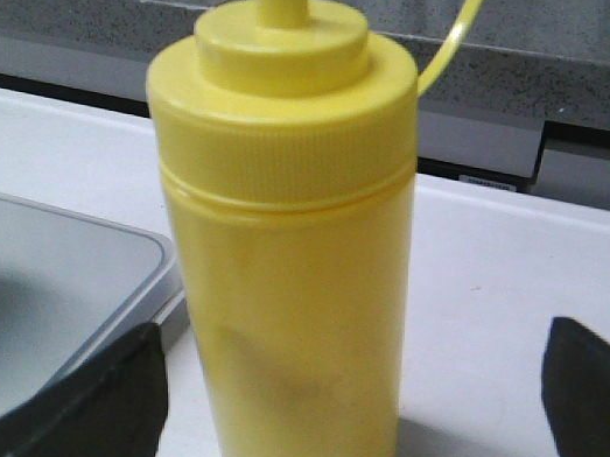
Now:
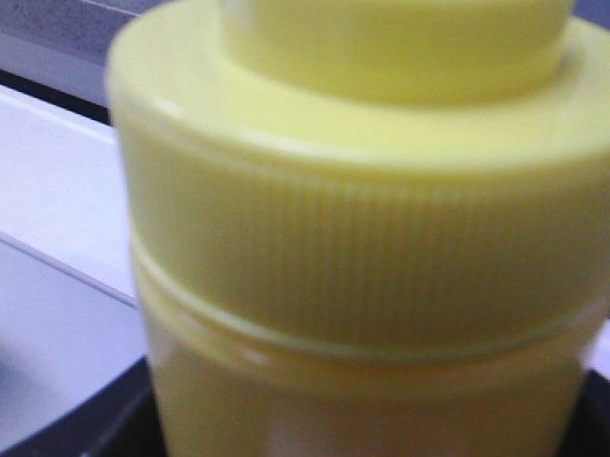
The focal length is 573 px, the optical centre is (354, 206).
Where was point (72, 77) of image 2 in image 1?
[28, 66]
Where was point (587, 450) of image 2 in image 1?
on the gripper
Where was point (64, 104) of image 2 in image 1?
[23, 93]
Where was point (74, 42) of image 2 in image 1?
[24, 32]
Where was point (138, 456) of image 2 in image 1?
on the gripper
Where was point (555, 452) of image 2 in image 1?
on the gripper
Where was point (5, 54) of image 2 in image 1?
out of view
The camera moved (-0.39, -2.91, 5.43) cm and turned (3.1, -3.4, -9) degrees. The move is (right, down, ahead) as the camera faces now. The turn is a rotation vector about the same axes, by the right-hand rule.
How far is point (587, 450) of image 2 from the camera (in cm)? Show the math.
In image 1: it moves with the camera, so can't triangulate
Depth ~ 7.0 cm
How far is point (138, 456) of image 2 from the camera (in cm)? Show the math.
In image 1: it moves with the camera, so can't triangulate
Depth ~ 6.9 cm
